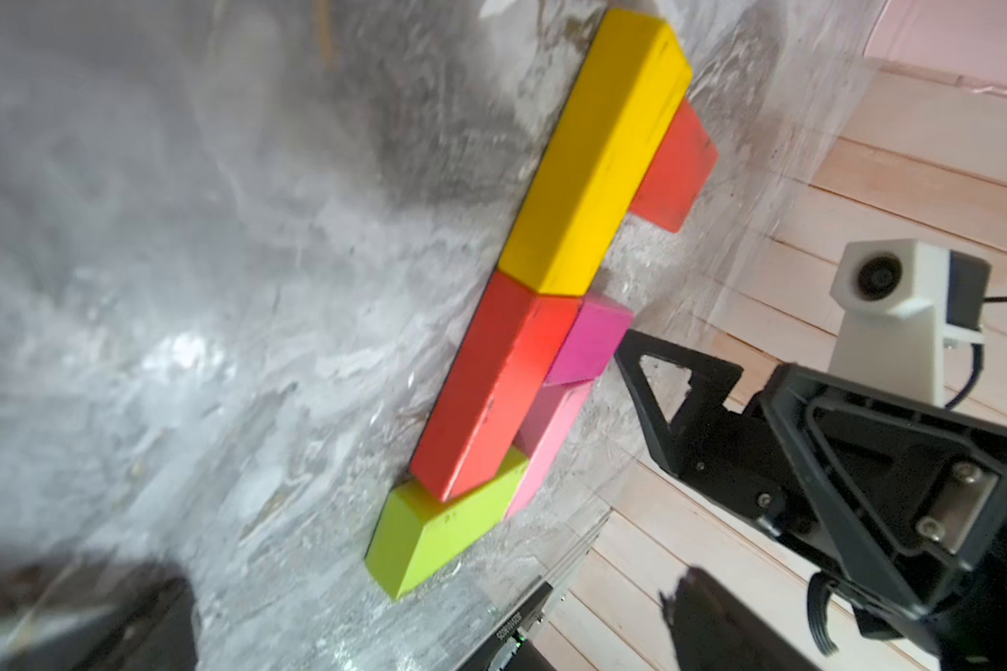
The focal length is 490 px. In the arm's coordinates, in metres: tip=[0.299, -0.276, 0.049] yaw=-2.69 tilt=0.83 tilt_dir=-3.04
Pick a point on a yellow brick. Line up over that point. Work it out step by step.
Yellow brick: at (633, 75)
Going straight down, the gripper lands at: (329, 476)
Error right in the image ≈ 0.080 m
Error up in the image ≈ 0.068 m
Image right, in the arm's axes = (cos(yaw), sin(yaw)) = (cos(-2.69), sin(-2.69)) = (-0.900, -0.436)
Image up, in the arm's axes = (-sin(yaw), cos(yaw)) = (0.436, -0.900)
Move = error right × image right + error up × image up = 0.080 × (-0.900, -0.436) + 0.068 × (0.436, -0.900) = (-0.042, -0.096) m
New position = tip + move = (0.299, -0.276) + (-0.042, -0.096) = (0.257, -0.372) m
Length of the move = √((-0.042)² + (-0.096)²) = 0.105 m
Already lined up (within 0.02 m)? 0.105 ≥ 0.02, so no
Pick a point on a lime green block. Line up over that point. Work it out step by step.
Lime green block: at (426, 531)
Going straight down, the gripper lands at: (329, 476)
Error right in the image ≈ 0.018 m
Error up in the image ≈ -0.032 m
Image right, in the arm's axes = (cos(yaw), sin(yaw)) = (cos(-2.69), sin(-2.69)) = (-0.900, -0.436)
Image up, in the arm's axes = (-sin(yaw), cos(yaw)) = (0.436, -0.900)
Move = error right × image right + error up × image up = 0.018 × (-0.900, -0.436) + (-0.032) × (0.436, -0.900) = (-0.030, 0.021) m
New position = tip + move = (0.299, -0.276) + (-0.030, 0.021) = (0.269, -0.255) m
Length of the move = √((-0.030)² + 0.021²) = 0.037 m
Already lined up (within 0.02 m)? 0.037 ≥ 0.02, so no
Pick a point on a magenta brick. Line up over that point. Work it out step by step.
Magenta brick: at (604, 319)
Going straight down, the gripper lands at: (329, 476)
Error right in the image ≈ 0.098 m
Error up in the image ≈ -0.007 m (measured in the arm's xy plane; from this camera angle, the point appears above the landing spot)
Image right, in the arm's axes = (cos(yaw), sin(yaw)) = (cos(-2.69), sin(-2.69)) = (-0.900, -0.436)
Image up, in the arm's axes = (-sin(yaw), cos(yaw)) = (0.436, -0.900)
Move = error right × image right + error up × image up = 0.098 × (-0.900, -0.436) + (-0.007) × (0.436, -0.900) = (-0.091, -0.036) m
New position = tip + move = (0.299, -0.276) + (-0.091, -0.036) = (0.208, -0.312) m
Length of the move = √((-0.091)² + (-0.036)²) = 0.098 m
Already lined up (within 0.02 m)? 0.098 ≥ 0.02, so no
